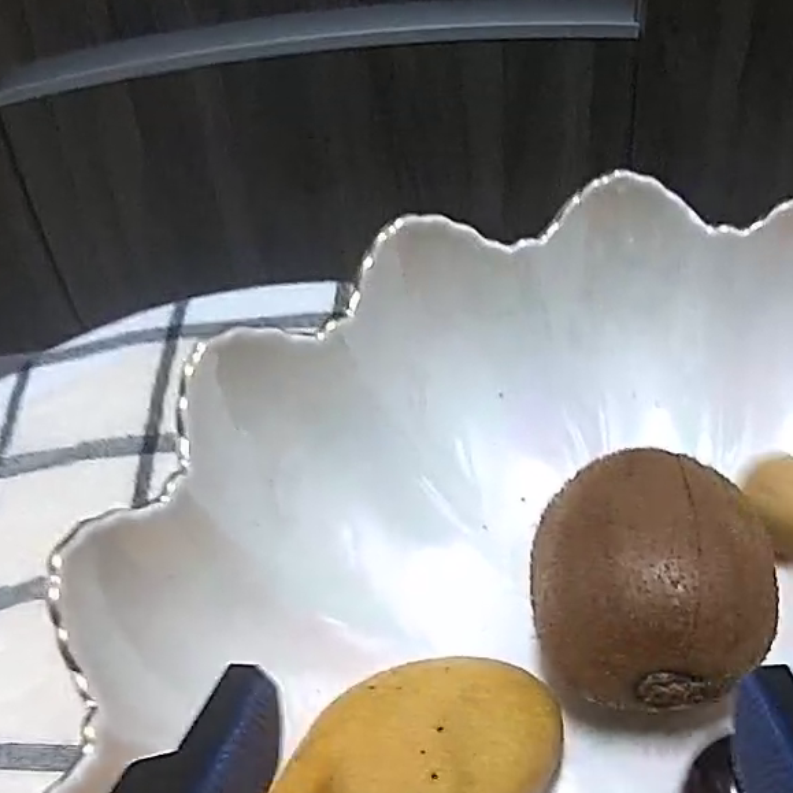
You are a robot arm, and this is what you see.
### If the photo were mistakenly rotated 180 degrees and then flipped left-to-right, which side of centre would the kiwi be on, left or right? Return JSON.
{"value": "right"}

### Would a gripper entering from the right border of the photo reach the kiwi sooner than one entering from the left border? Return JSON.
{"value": "yes"}

